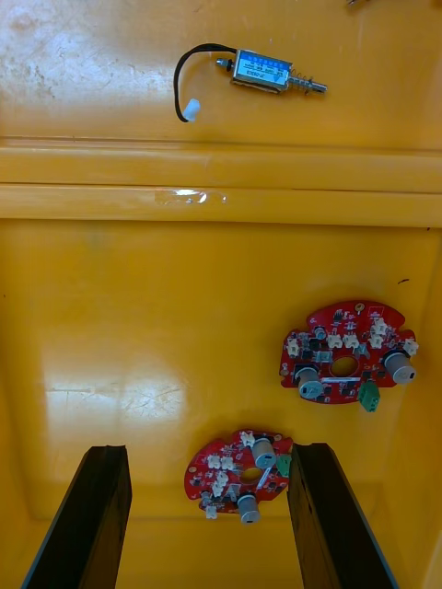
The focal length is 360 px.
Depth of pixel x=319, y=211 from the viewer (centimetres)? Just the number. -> 16.2
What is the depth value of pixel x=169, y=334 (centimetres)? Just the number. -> 25.3
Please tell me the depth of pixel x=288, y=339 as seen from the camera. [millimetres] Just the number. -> 243
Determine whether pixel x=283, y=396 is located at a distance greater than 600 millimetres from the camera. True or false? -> False
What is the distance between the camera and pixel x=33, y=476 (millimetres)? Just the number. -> 297
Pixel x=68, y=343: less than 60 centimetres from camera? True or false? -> True
